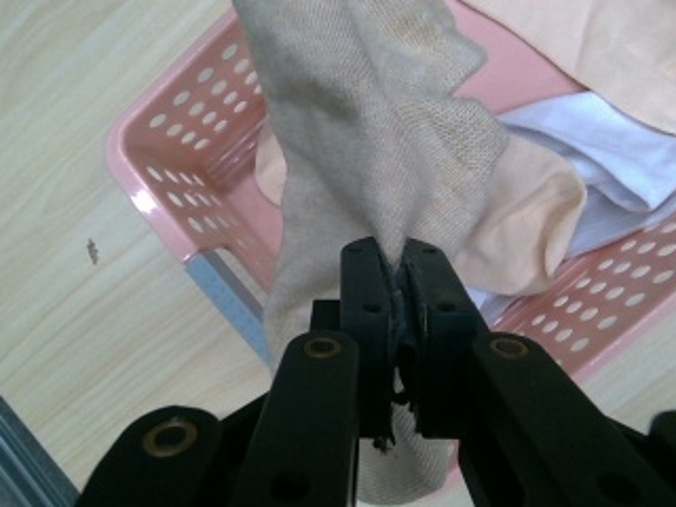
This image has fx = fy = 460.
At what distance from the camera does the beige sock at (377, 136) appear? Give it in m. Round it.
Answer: The beige sock at (377, 136) sits about 0.11 m away.
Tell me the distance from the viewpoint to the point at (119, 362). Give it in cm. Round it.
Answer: It's 30 cm away.
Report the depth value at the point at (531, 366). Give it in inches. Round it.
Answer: About 3 in.
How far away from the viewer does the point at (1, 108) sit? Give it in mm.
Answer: Approximately 295 mm.
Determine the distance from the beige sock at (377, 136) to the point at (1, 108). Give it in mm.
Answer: Roughly 299 mm.
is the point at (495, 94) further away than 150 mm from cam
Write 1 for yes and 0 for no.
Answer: 1
